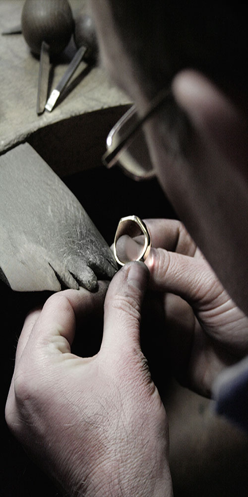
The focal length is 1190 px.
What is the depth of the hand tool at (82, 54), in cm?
84.4
